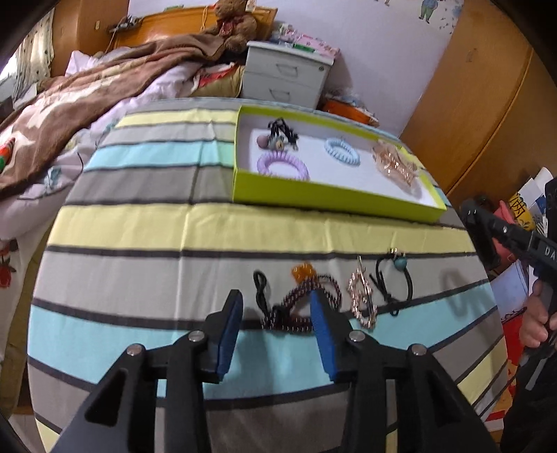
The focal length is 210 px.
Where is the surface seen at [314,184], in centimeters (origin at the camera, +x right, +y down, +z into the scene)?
(3.2, -4.5, 17.1)

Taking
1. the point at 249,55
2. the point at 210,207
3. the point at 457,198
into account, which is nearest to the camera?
the point at 210,207

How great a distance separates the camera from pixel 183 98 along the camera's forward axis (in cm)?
29.9

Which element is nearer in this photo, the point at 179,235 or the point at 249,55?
the point at 179,235

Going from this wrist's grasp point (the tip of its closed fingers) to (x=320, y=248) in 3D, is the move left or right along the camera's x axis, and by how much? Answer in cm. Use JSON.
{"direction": "right", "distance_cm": 3.8}

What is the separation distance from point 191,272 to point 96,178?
0.164 metres

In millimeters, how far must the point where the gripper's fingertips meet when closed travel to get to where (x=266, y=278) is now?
22

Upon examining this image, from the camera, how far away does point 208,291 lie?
136mm

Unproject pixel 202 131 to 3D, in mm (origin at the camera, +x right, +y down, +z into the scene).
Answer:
(-94, -139, 241)

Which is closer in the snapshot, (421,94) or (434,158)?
(434,158)

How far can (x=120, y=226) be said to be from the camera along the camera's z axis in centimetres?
14.5

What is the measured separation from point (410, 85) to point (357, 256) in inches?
58.74

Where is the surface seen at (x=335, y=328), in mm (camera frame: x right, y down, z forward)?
(26, 39, 85)

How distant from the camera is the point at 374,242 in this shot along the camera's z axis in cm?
19.7

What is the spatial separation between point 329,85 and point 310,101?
46.0cm

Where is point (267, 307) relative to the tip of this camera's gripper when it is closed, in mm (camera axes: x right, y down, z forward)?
(-5, 11, 9)

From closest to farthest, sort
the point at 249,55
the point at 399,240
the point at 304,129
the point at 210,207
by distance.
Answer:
the point at 210,207 < the point at 399,240 < the point at 304,129 < the point at 249,55

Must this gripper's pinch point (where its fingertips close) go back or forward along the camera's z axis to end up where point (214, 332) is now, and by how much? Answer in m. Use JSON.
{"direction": "back", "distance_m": 0.049}

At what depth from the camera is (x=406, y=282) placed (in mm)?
179

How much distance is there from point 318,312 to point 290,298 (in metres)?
0.044

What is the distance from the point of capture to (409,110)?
1.045 meters

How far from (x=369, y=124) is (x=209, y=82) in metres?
0.924

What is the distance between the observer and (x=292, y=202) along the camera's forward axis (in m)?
0.189

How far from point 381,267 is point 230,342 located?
0.154m

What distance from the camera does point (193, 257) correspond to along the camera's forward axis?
14.7cm

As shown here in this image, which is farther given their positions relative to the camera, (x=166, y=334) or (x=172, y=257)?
(x=172, y=257)

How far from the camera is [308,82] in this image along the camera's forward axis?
0.780 meters
